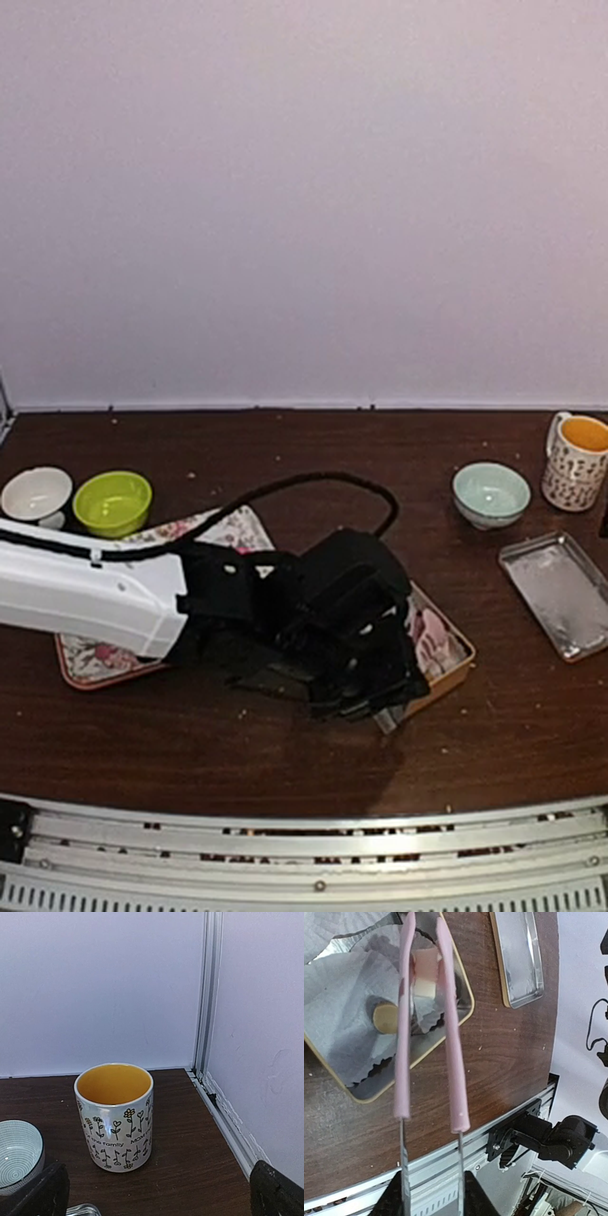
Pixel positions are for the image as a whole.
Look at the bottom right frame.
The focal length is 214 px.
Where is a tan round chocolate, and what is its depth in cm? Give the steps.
Location: (386, 1018)
Endpoints: (384, 1033), (385, 1002)
Apparent size = sqrt((385 - 384)^2 + (1033 - 1002)^2) = 31 px
Physical size: about 2.3 cm
Distance = focal length * physical size / apparent size = 214 * 2.3 / 31 = 15.9 cm
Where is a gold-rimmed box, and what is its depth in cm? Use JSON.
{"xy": [345, 1051], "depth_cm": 14.7}
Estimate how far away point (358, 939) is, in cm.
12.6
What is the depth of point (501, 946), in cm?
23.2
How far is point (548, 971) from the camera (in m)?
0.357
